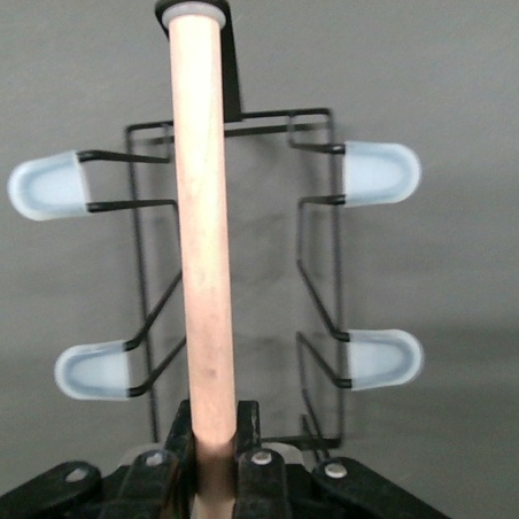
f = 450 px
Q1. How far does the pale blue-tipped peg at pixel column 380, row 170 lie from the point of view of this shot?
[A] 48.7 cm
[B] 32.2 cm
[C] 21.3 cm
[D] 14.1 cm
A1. [D] 14.1 cm

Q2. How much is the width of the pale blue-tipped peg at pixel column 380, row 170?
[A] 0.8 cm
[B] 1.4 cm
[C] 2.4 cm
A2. [C] 2.4 cm

